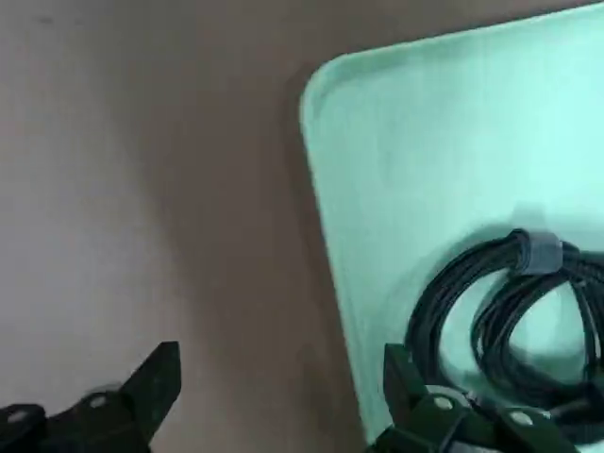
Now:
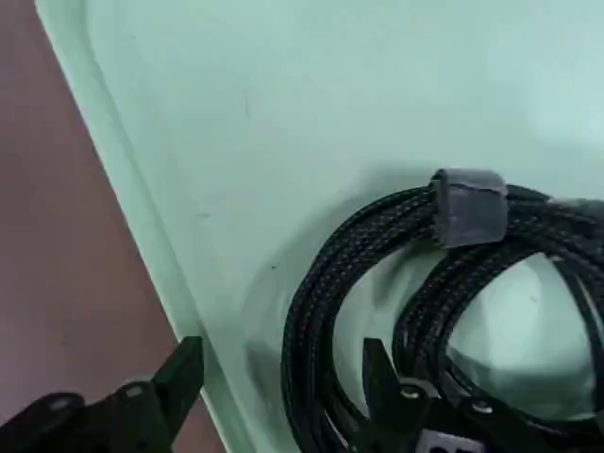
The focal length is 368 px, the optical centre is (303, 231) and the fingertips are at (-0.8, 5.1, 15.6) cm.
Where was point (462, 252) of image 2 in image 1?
[527, 278]
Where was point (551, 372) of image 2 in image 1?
[561, 354]
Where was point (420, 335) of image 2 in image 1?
[493, 331]
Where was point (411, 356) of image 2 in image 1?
[486, 345]
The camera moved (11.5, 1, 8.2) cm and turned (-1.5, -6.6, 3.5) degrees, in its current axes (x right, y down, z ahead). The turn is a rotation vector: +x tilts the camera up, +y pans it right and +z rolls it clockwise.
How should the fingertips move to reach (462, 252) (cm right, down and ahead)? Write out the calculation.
Match in image 1: (527, 278)
Lens distortion: small
With the camera's turn undone = (527, 278) rotated by (1.5, 6.6, -3.5) degrees = (591, 256)
Parallax in x = 591 - 462 = 129 px
Pixels from centre = 591 - 303 = 288 px
Depth = (focal length · move right - pixels from centre · move ahead) / parallax = (368 · 11.5 - 288 · 8.2) / 129 = (4232 - 2361.6) / 129 = 1870.4 / 129 = 14.5 cm
Right of the camera = (x - centre x) · depth / focal length = (462 - 303) · 14.5 / 368 = 6.3 cm
Down from the camera = (y - centre y) · depth / focal length = (252 - 231) · 14.5 / 368 = 0.8 cm
Offset = (right, down, depth) - fingertips = (6.3, 0.8, 14.5) - (-0.8, 5.1, 15.6) = (7.1, -4.3, -1.1) cm
Between the fingers? no
